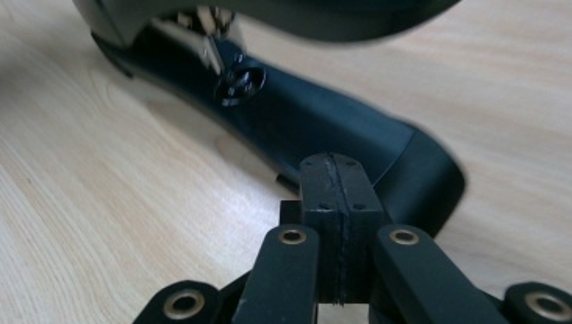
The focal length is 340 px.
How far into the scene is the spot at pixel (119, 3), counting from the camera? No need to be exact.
That's 15 cm.
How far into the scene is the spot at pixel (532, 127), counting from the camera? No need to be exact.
That's 14 cm.
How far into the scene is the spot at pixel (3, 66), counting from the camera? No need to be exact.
That's 26 cm.
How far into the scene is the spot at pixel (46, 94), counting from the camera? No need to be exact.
That's 22 cm.
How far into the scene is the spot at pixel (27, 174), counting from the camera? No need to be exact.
That's 18 cm.
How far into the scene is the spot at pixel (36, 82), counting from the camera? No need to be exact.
That's 24 cm.
